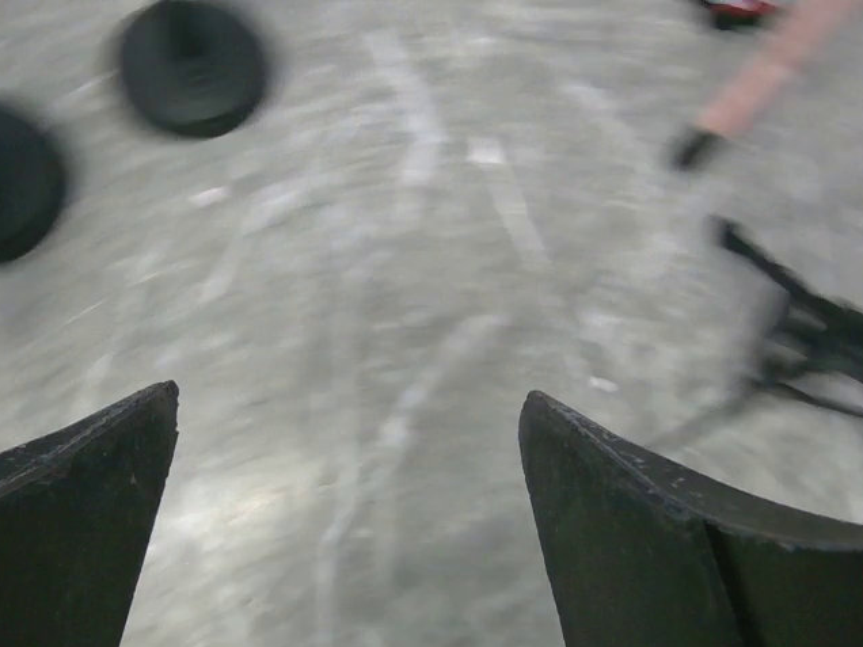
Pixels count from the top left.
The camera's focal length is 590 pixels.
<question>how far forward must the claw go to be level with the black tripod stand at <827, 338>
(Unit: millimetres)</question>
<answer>84</answer>
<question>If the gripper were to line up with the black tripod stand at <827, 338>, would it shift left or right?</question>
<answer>right</answer>
